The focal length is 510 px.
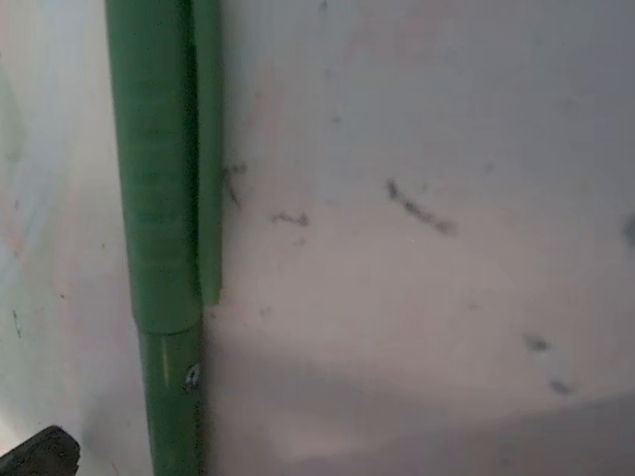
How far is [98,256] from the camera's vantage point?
11.3cm

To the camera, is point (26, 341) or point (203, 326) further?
point (26, 341)

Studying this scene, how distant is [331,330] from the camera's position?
3.21 inches

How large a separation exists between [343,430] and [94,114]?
75mm

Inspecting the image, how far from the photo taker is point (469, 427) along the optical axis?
7.3 centimetres

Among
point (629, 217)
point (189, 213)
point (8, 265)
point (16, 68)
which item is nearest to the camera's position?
point (629, 217)

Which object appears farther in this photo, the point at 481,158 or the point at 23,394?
the point at 23,394

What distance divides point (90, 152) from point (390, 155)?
6.7 centimetres

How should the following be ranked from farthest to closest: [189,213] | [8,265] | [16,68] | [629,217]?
1. [8,265]
2. [16,68]
3. [189,213]
4. [629,217]

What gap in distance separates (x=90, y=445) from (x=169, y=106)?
10.8cm

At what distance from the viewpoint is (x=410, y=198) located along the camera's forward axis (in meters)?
0.071

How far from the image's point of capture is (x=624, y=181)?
6.0 cm

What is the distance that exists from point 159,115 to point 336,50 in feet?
0.089

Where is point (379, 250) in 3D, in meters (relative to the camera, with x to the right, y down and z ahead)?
(0.008, 0.002, 0.075)

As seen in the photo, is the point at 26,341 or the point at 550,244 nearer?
the point at 550,244

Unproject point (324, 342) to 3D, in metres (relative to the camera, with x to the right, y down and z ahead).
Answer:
(0.001, 0.016, 0.083)

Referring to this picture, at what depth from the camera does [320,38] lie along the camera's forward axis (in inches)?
2.89

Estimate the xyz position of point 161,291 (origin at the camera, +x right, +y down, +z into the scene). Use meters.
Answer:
(-0.027, 0.009, 0.087)

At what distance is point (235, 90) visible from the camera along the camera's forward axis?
82mm

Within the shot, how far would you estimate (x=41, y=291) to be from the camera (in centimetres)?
13.3

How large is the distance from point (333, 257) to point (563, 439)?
3.5 centimetres

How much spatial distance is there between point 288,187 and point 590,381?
4.4 cm

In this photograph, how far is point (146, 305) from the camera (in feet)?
0.289
